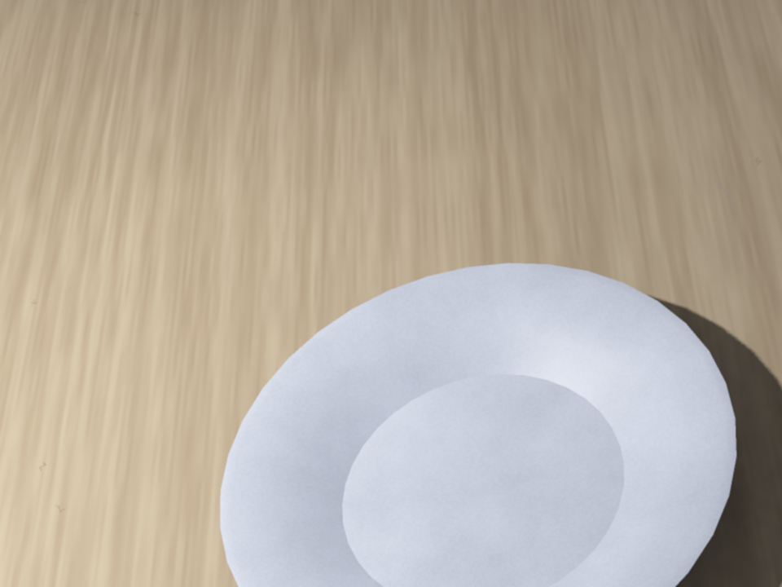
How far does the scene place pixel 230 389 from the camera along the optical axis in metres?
0.540

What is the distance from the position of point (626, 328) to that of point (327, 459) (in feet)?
0.314

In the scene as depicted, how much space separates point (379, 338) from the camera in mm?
519

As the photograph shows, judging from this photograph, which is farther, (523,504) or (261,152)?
(261,152)

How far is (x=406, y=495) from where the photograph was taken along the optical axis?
0.488 meters

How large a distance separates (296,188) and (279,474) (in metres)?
0.137

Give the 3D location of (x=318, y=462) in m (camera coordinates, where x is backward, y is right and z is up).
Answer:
(-0.499, -0.021, -0.050)

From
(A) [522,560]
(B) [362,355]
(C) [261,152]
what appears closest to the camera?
(A) [522,560]

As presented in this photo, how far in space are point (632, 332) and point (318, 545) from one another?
110 mm

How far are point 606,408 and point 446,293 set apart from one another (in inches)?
2.54

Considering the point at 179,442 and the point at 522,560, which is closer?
the point at 522,560

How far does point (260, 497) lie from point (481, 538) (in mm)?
65

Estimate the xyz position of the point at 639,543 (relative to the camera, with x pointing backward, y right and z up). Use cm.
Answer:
(-44.8, 6.6, -6.6)

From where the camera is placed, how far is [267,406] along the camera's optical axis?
50.7cm

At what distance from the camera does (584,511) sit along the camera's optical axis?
0.468 meters

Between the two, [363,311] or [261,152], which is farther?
[261,152]

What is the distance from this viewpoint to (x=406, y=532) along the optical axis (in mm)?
479

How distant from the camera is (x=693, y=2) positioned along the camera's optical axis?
0.612m

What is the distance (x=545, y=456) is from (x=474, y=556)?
0.123 feet

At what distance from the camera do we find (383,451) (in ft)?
1.645

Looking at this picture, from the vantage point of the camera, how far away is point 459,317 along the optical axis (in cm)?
51.8

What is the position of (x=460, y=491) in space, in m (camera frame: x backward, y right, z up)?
(-0.484, 0.020, -0.056)

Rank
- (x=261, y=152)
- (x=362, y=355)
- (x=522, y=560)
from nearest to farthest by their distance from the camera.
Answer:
(x=522, y=560) < (x=362, y=355) < (x=261, y=152)
